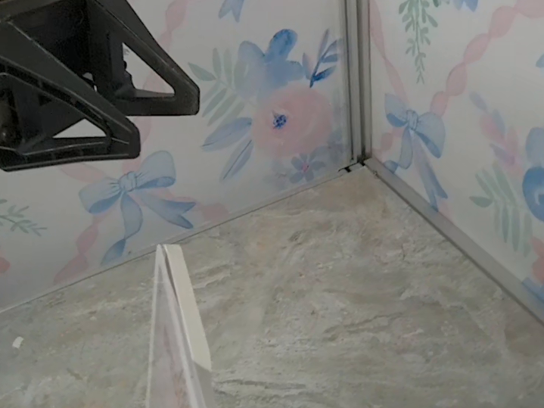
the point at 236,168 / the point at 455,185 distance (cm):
34.1
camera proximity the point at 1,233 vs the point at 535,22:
point at 535,22
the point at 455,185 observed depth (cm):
69.0
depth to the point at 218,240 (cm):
75.0
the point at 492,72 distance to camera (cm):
56.3
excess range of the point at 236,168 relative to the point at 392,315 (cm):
22.2
